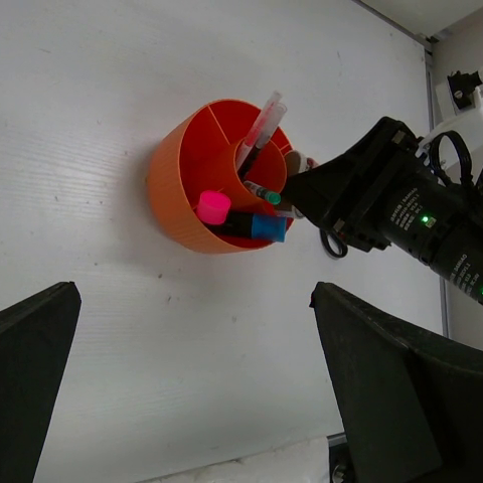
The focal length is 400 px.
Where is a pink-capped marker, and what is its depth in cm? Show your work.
Position in the image: (212, 208)
Edge pixels: (198, 203), (228, 213)
Size in the image = √((228 − 198)² + (213 − 203)²) = 32 px
True size ≈ 2.6 cm
Distance from the camera = focal length × true size ÷ size in the image = 400 × 2.6 ÷ 32 = 32.5 cm
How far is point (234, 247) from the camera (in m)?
0.364
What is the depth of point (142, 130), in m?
0.430
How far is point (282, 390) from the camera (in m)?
0.499
